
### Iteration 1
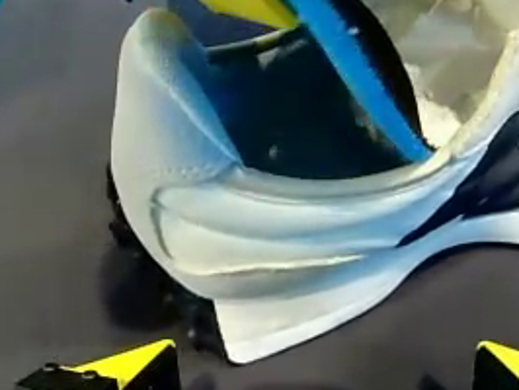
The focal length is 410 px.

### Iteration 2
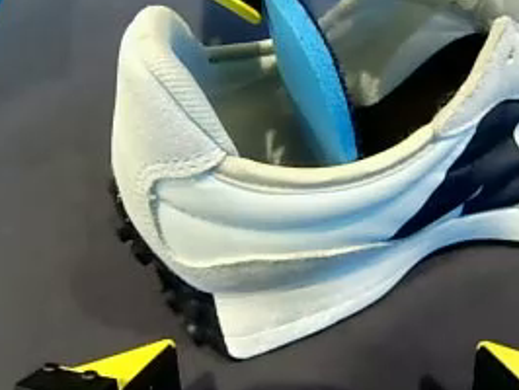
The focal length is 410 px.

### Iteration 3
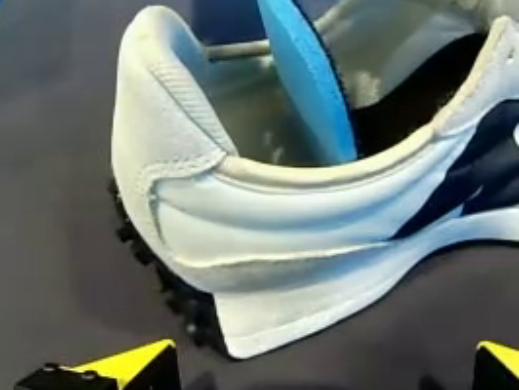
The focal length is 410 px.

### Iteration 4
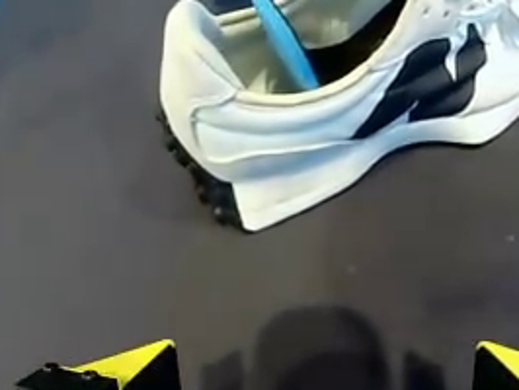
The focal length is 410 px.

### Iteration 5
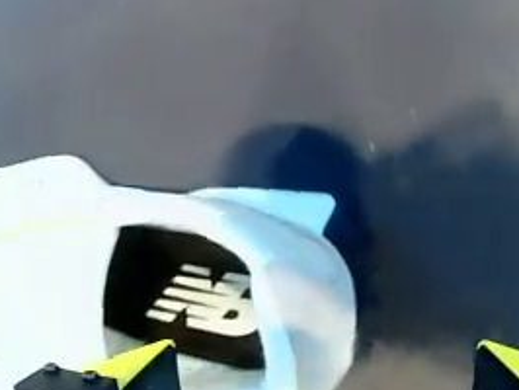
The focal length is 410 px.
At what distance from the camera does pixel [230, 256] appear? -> 18.1cm
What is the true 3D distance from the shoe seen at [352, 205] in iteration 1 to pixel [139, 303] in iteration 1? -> 12.0cm
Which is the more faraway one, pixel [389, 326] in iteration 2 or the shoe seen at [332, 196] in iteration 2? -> pixel [389, 326] in iteration 2
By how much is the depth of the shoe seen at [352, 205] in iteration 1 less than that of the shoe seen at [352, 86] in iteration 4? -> 6.3cm
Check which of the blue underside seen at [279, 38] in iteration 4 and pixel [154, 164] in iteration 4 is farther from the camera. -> pixel [154, 164] in iteration 4
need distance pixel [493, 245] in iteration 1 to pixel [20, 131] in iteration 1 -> 32.2cm
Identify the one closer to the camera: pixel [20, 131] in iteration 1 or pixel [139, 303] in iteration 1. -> pixel [139, 303] in iteration 1
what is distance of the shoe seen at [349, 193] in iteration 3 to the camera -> 11.0cm
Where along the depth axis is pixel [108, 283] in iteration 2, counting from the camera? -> 18.9cm
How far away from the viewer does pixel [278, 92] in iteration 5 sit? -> 21.6cm
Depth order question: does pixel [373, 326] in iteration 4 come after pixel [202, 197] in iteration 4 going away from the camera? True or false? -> false
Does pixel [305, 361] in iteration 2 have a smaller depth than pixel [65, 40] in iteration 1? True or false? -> true
